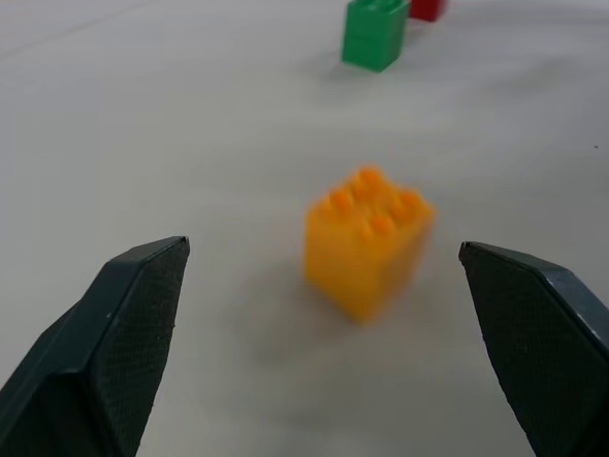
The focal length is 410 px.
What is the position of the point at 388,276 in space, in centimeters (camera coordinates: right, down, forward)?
(2.7, 1.5, 13.0)

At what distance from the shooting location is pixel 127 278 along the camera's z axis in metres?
0.069

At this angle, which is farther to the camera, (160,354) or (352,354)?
(352,354)

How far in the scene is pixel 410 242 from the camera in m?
0.128

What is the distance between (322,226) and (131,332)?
2.96 inches

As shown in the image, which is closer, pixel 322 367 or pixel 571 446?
pixel 571 446

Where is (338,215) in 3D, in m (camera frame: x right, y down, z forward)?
(0.011, -0.004, 0.132)

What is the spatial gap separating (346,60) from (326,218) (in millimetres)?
192

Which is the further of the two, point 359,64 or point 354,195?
point 359,64

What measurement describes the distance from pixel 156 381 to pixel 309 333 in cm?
6.1

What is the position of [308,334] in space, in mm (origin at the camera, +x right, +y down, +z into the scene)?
(1, 34, 129)

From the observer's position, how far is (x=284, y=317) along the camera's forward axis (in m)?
0.132

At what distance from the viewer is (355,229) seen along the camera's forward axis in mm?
128

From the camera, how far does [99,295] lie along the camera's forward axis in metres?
0.066

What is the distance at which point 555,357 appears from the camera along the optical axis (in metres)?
0.067

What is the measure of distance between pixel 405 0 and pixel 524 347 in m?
0.267

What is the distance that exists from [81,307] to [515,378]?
7.8cm

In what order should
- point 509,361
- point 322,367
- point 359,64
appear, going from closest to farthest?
point 509,361 → point 322,367 → point 359,64

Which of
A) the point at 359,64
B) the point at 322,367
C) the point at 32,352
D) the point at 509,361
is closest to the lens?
the point at 32,352

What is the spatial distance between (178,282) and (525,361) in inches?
2.86

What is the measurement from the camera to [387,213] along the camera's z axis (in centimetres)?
13.3

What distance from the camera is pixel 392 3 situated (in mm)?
264

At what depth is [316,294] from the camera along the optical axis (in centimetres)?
14.1
